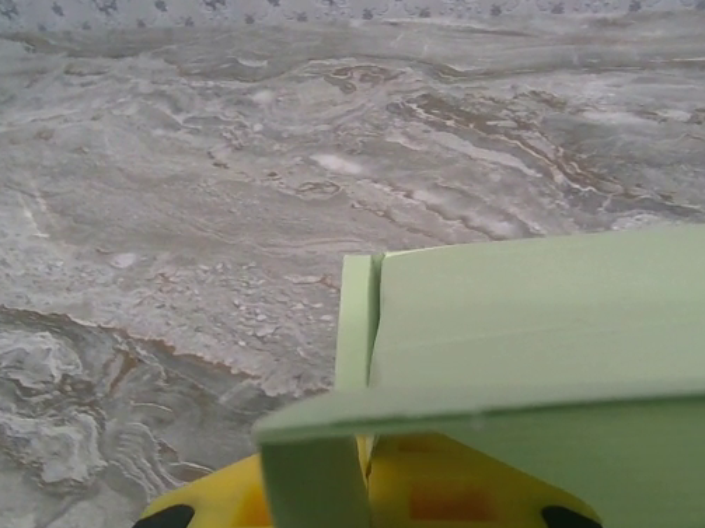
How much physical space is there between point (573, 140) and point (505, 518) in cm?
26.1

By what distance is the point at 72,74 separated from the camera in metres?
0.437

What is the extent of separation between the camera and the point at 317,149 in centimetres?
30.1

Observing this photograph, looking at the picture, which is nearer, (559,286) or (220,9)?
(559,286)

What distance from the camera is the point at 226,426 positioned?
0.170 m

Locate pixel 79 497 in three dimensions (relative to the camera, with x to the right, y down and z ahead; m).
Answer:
(-0.077, 0.066, 0.156)

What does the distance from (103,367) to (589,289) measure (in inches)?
6.30

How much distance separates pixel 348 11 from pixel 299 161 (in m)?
0.276

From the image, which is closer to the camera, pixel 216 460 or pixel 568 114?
pixel 216 460

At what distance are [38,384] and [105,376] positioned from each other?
0.077ft

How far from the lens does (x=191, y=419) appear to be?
173mm

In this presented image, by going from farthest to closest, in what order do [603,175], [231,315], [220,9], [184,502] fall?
[220,9]
[603,175]
[231,315]
[184,502]

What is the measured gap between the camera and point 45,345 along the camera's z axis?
204 millimetres

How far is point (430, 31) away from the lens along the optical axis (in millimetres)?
441

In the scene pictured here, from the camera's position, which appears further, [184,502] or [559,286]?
[559,286]

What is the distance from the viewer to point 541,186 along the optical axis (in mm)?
254

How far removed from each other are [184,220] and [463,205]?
0.426ft

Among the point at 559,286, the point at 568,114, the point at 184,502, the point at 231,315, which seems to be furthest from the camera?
the point at 568,114

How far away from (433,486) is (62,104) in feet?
1.352

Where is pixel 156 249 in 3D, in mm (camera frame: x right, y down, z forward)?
(-87, -6, 243)

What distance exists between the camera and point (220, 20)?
0.525m

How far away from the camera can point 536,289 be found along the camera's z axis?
12.0 cm

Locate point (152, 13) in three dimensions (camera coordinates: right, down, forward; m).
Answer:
(-0.199, -0.250, 0.537)
